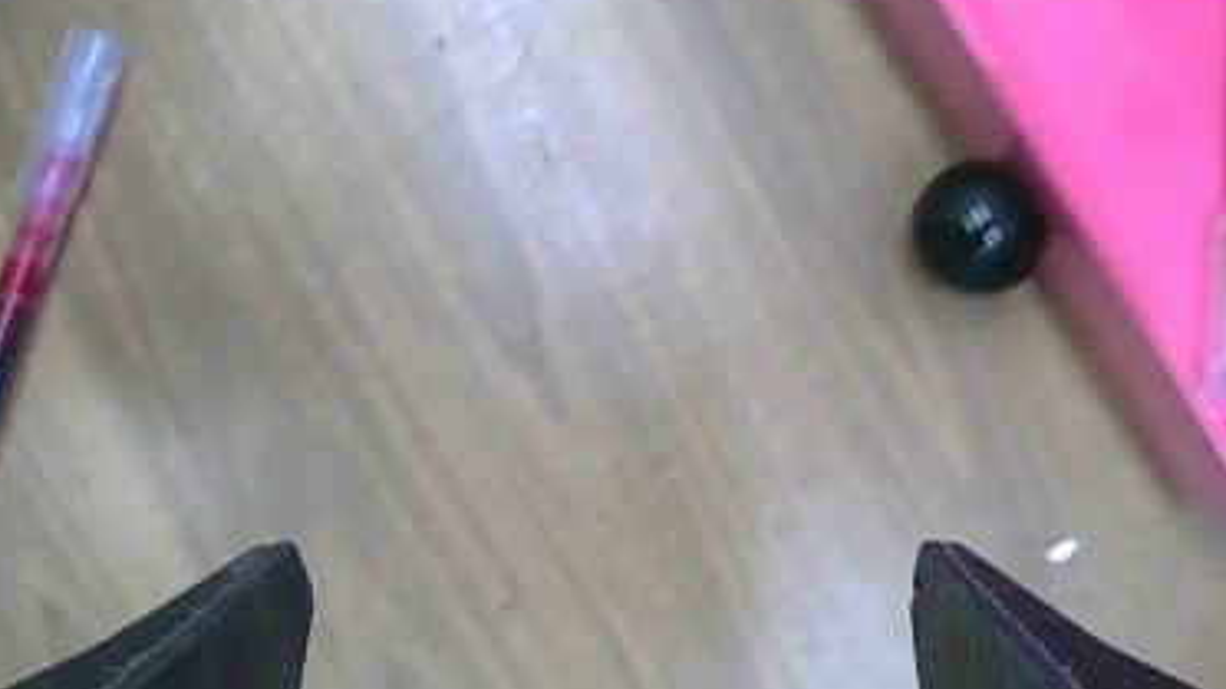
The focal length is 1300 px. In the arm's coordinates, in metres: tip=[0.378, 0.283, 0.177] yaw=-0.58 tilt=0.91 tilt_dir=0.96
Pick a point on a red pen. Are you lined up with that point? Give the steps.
Red pen: at (97, 54)
Spot straight below the gripper: (613, 518)
Error right in the image ≈ -0.119 m
Error up in the image ≈ 0.111 m
Image right, in the arm's axes = (cos(yaw), sin(yaw)) = (cos(-0.58), sin(-0.58)) = (0.836, -0.548)
Image up, in the arm's axes = (-sin(yaw), cos(yaw)) = (0.548, 0.836)
Move = error right · image right + error up · image up = -0.119 · (0.836, -0.548) + 0.111 · (0.548, 0.836) = (-0.039, 0.158) m
Goal = tip + move = (0.378, 0.283) + (-0.039, 0.158) = (0.339, 0.441) m
Distance to move = √((-0.039)² + 0.158²) = 0.163 m
Lined up (within 0.02 m)? 0.163 ≥ 0.02, so no
